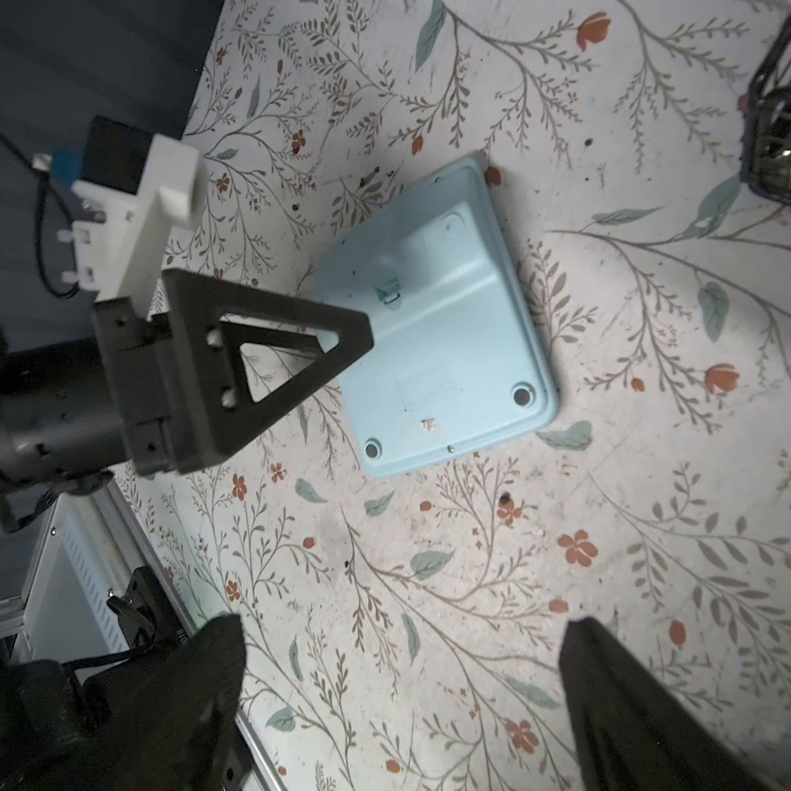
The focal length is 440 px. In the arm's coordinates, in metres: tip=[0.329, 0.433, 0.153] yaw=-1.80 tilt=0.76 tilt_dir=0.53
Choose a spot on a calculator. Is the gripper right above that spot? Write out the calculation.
Calculator: at (443, 327)
Going straight down, the gripper lands at: (568, 517)
Offset right in the picture ≈ -0.056 m
Offset up in the picture ≈ 0.087 m
Picture right, in the arm's axes = (cos(yaw), sin(yaw)) = (cos(-1.80), sin(-1.80)) = (-0.227, -0.974)
Picture up, in the arm's axes = (-sin(yaw), cos(yaw)) = (0.974, -0.227)
Move = offset right × picture right + offset up × picture up = -0.056 × (-0.227, -0.974) + 0.087 × (0.974, -0.227) = (0.097, 0.035) m
Goal = tip + move = (0.329, 0.433) + (0.097, 0.035) = (0.426, 0.468) m
Distance to move = √(0.097² + 0.035²) = 0.103 m
Lined up (within 0.02 m)? 0.103 ≥ 0.02, so no
